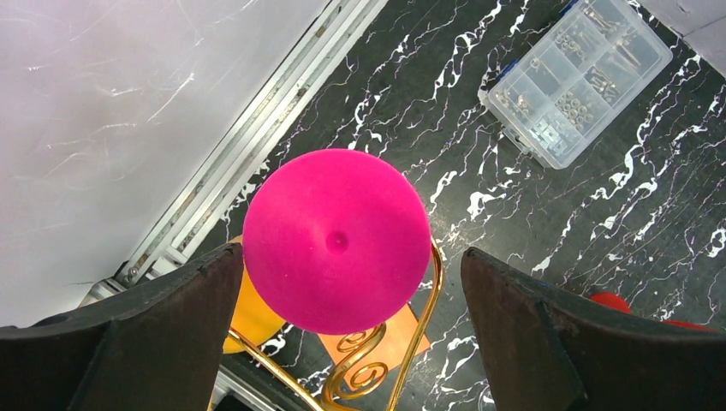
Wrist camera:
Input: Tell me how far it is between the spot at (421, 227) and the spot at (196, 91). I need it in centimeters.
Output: 31.2 centimeters
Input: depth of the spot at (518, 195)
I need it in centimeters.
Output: 49.7 centimeters
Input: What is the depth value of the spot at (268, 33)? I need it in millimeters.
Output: 416 millimeters
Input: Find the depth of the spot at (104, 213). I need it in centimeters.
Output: 37.4 centimeters
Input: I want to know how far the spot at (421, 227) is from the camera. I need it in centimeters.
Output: 14.7 centimeters
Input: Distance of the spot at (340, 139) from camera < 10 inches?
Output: no
